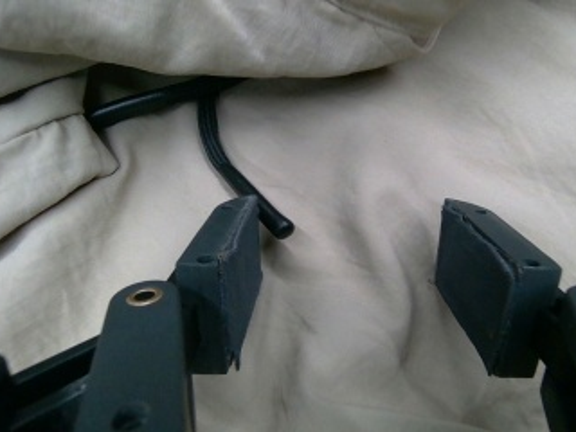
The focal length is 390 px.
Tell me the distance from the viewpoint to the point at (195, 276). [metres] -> 0.076 metres
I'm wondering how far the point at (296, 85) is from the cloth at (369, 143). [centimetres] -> 4.7 centimetres
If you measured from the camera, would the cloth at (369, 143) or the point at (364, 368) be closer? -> the point at (364, 368)
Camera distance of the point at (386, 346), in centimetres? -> 12.3 centimetres
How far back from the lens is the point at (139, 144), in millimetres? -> 175 millimetres
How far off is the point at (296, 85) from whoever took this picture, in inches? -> 7.0 inches
